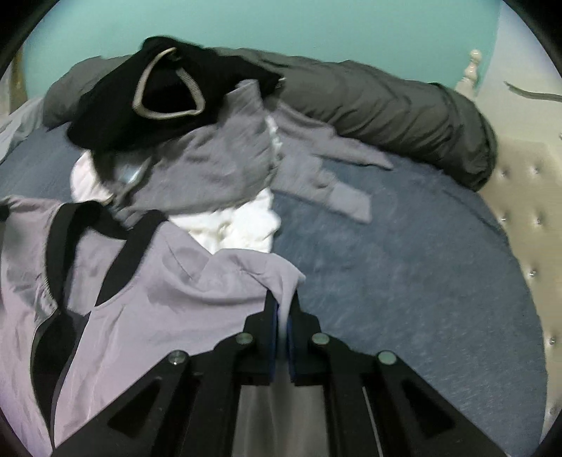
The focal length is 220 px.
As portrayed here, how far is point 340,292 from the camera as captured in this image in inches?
9.44

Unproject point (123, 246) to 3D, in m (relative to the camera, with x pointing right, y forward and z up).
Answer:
(-0.158, 0.177, -0.007)

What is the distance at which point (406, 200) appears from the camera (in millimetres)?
384

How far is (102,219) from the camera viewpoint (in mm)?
207

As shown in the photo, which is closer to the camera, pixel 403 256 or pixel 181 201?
pixel 181 201

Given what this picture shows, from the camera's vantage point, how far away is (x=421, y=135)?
436mm

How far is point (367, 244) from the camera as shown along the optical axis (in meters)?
0.293

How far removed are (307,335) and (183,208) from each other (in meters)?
0.216

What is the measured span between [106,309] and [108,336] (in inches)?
1.02

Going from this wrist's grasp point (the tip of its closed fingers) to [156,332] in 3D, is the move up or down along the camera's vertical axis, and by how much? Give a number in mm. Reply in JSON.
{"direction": "down", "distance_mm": 33}

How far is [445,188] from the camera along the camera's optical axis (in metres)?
0.438

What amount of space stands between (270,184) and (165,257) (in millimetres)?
211

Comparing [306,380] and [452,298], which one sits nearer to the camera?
[306,380]

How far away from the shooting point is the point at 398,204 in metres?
0.371

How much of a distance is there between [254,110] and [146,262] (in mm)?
279

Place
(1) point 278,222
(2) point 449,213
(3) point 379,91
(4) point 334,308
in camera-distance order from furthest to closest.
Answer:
(3) point 379,91
(2) point 449,213
(1) point 278,222
(4) point 334,308

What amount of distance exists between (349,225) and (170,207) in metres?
0.249

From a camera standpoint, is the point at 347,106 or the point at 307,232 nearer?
the point at 307,232

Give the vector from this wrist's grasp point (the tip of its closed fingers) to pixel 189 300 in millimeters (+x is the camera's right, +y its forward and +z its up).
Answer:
(-63, 6, -5)

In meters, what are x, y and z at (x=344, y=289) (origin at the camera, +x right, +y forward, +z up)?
(0.078, 0.243, -0.059)

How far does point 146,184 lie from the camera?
0.822ft

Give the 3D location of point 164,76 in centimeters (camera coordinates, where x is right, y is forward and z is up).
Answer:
(-16.2, 20.5, 23.2)

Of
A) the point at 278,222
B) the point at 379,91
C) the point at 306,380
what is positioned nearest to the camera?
the point at 306,380

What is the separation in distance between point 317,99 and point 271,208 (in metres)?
0.348

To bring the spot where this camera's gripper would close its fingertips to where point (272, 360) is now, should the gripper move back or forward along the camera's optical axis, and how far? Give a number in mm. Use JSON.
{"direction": "back", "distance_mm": 62}

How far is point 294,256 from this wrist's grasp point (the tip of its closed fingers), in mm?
133

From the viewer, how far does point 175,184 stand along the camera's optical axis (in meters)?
0.252
